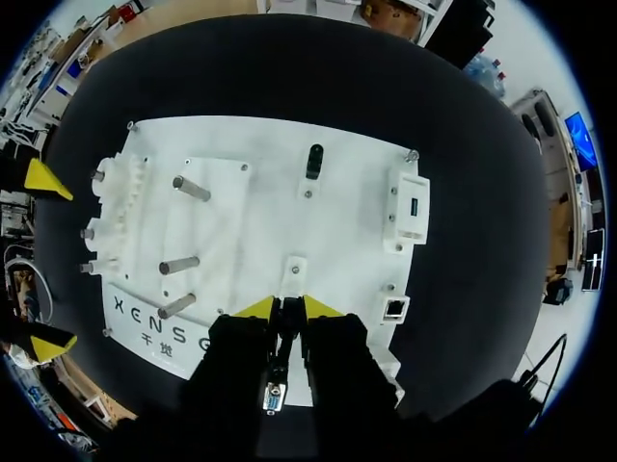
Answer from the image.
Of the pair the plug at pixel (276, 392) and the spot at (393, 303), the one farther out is the spot at (393, 303).
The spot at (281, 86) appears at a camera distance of 16 centimetres.
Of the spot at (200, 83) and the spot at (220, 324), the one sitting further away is the spot at (200, 83).
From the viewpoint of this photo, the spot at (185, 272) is 14 centimetres away.
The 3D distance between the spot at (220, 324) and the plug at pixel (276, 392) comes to 6 centimetres.
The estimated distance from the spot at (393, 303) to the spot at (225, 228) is 14 centimetres.
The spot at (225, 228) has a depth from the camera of 14 centimetres.
